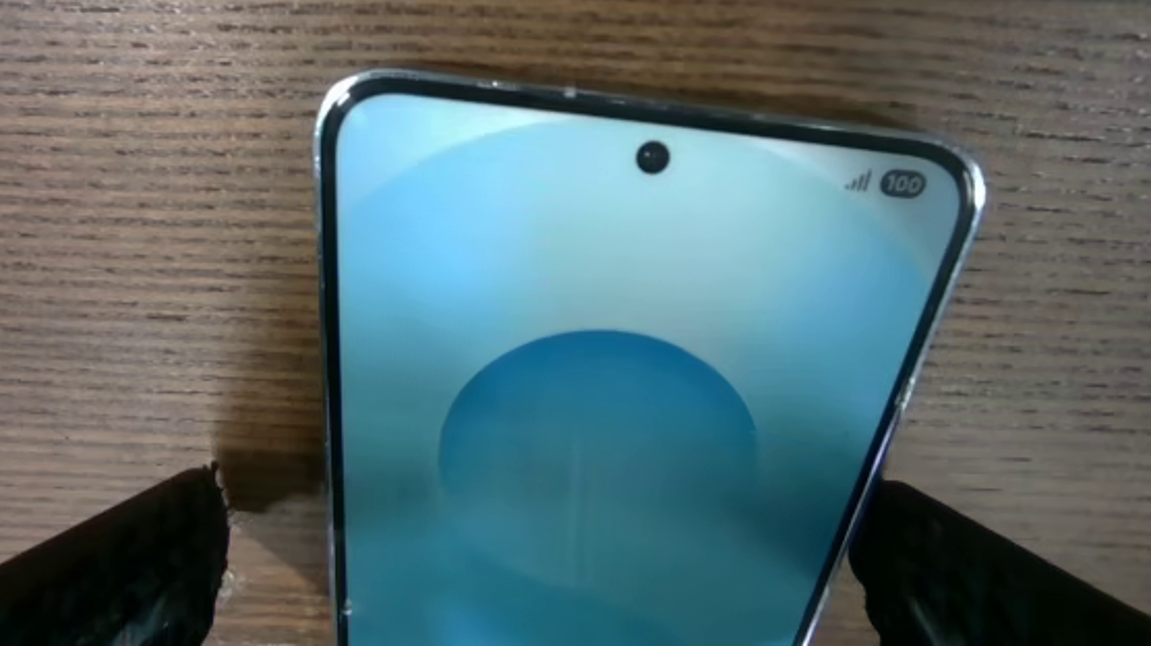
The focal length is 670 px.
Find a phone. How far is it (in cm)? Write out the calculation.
Location: (636, 276)
Endpoints: (326, 358), (920, 358)
Size in pixels = 920 - 326 = 594 px
True size ≈ 7.3 cm
Depth = focal length * true size / size in pixels = 670 * 7.3 / 594 = 8.2 cm
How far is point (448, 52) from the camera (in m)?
0.076
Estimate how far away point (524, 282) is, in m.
0.078
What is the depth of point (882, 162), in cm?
7.2
